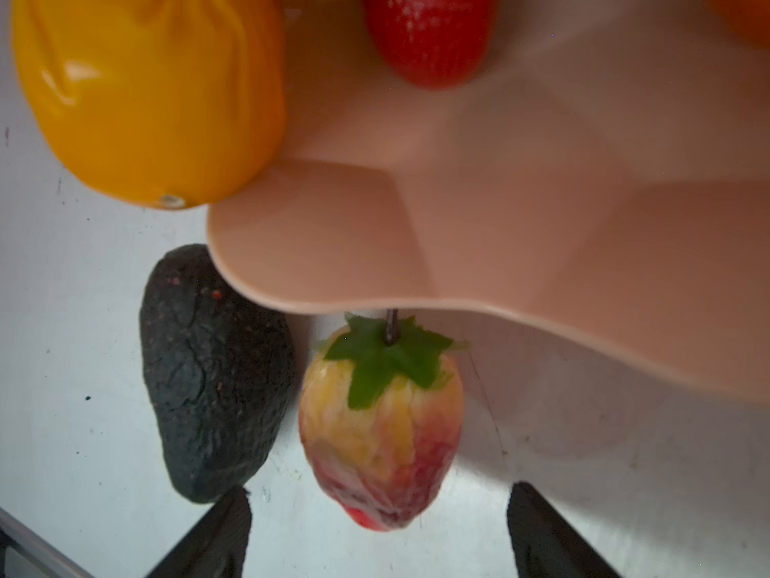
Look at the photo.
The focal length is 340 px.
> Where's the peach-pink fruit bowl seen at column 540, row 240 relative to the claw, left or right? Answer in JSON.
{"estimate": "right"}
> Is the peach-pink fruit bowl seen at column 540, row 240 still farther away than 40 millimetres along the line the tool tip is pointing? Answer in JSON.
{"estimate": false}
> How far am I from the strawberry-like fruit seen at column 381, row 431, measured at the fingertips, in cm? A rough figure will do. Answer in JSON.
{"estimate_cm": 2}
